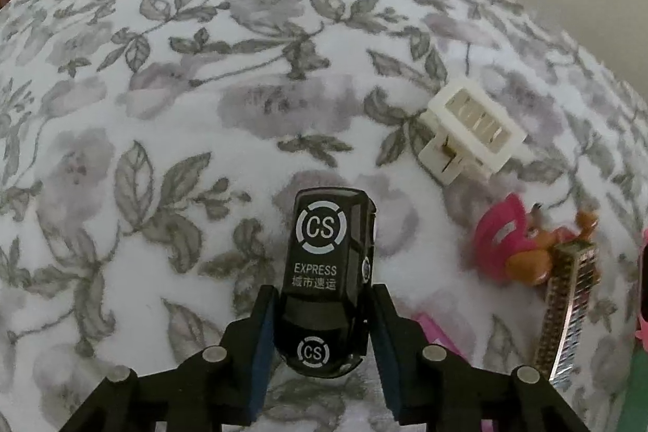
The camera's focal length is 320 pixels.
Q1. From what you can see, is the black toy car too wide to fit between fingers opened to 3in?
A1. No

Q2. From the camera's view, to reach the floral bed cover @ <113, 167>, which way must the black toy car travel horizontally?
A2. Left

Q3. Take the floral bed cover @ <113, 167> as the reference point: in the frame, is the black toy car up or down from it?
A3. Down

